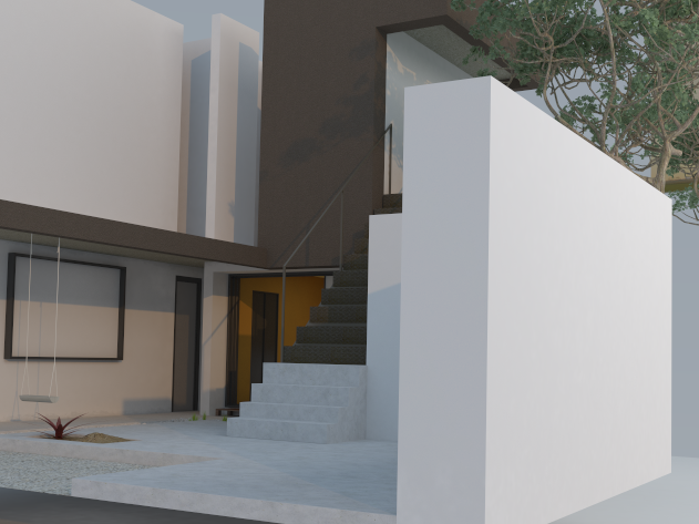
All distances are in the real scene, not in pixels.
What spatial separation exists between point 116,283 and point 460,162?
917cm

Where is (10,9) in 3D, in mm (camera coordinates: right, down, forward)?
(-4129, -3074, 11955)

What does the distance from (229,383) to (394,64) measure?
16.6ft

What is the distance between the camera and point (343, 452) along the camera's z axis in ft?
27.1

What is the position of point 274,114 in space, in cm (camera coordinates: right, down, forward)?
(-102, -198, 1325)

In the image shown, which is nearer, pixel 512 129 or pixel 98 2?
pixel 512 129

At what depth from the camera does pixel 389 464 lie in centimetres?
741

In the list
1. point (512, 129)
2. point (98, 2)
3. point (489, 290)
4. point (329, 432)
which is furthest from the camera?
point (98, 2)

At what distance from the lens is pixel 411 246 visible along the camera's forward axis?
201 inches

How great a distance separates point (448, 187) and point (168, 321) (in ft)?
32.3

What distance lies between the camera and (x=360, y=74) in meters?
12.6

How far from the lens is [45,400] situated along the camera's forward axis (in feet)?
33.1

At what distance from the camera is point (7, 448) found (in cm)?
879

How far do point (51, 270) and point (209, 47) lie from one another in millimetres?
4884

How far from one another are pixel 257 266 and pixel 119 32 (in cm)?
384

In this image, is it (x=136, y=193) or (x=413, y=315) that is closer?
(x=413, y=315)

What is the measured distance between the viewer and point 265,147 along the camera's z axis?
13.3 metres

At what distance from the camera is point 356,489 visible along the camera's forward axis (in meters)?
5.99

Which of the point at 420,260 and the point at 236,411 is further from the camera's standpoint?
the point at 236,411

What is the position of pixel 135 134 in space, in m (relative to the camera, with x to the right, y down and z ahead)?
(-3.02, -1.79, 13.81)

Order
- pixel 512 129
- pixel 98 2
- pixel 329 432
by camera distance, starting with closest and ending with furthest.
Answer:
pixel 512 129
pixel 329 432
pixel 98 2

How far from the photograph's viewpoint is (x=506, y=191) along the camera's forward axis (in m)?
5.14

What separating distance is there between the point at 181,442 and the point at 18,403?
3.91 m
